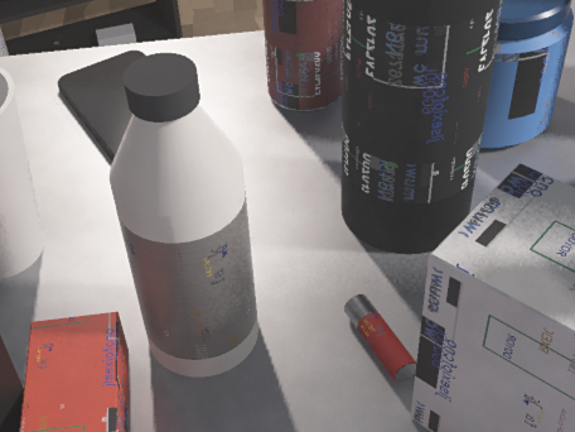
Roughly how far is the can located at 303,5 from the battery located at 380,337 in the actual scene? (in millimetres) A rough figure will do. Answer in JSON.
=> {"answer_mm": 215}
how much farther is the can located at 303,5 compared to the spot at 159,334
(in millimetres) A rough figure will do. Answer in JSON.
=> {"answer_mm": 106}
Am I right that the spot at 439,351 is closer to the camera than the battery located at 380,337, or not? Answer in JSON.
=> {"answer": true}
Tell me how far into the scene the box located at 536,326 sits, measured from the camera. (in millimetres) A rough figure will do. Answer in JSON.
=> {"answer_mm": 320}
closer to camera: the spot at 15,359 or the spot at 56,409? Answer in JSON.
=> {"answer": "spot at 56,409"}
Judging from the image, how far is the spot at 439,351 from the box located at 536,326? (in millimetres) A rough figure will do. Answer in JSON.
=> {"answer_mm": 60}
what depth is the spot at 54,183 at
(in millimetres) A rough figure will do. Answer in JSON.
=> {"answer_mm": 550}
